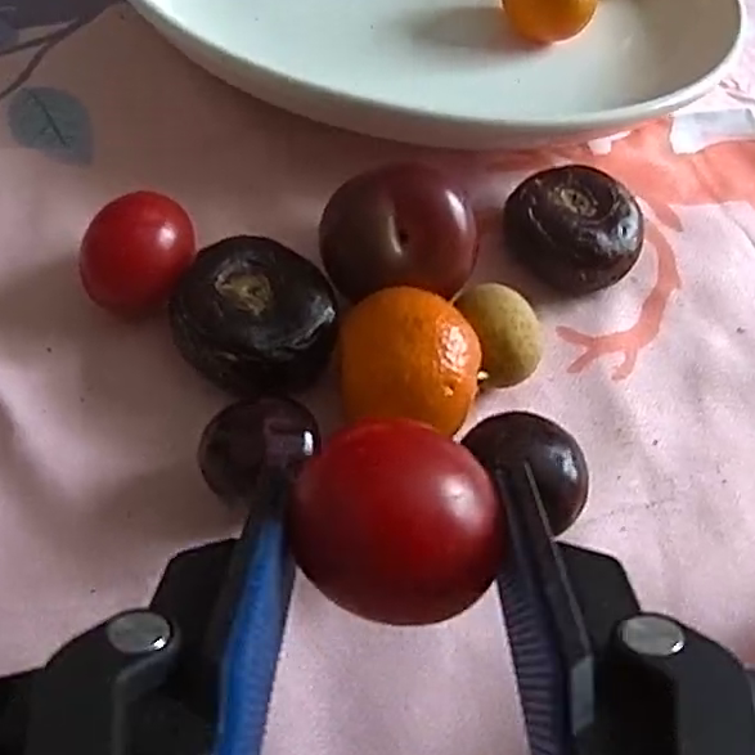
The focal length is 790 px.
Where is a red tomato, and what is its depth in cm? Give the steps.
Location: (136, 248)
Edge pixels: (100, 304), (169, 198)
Size in pixels = sqrt((169 - 100)**2 + (304 - 198)**2) = 126 px
True size ~ 3.2 cm
Depth = focal length * true size / size in pixels = 790 * 3.2 / 126 = 20.1 cm
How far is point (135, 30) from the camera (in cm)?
27.4
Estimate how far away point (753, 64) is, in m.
0.317
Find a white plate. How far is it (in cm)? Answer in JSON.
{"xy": [351, 16], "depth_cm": 28.5}
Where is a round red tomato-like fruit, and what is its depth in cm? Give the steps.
Location: (394, 509)
Edge pixels: (288, 522), (500, 522)
Size in pixels = 500 - 288 = 212 px
True size ~ 3.0 cm
Depth = focal length * true size / size in pixels = 790 * 3.0 / 212 = 11.2 cm
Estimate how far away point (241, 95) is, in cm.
25.8
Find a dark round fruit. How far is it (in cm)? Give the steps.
Location: (251, 311)
Edge pixels: (186, 269), (324, 366)
Size in pixels = sqrt((324 - 186)**2 + (366 - 269)**2) = 169 px
True size ~ 4.1 cm
Depth = focal length * true size / size in pixels = 790 * 4.1 / 169 = 19.2 cm
